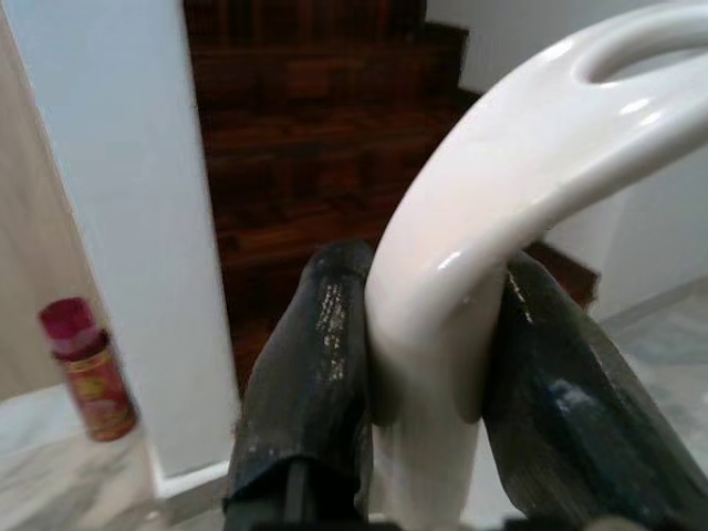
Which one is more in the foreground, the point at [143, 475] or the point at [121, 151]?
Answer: the point at [121, 151]
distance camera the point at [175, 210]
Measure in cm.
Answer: about 53.3 cm
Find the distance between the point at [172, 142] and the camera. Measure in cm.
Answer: about 49.1 cm
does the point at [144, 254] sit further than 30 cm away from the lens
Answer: yep
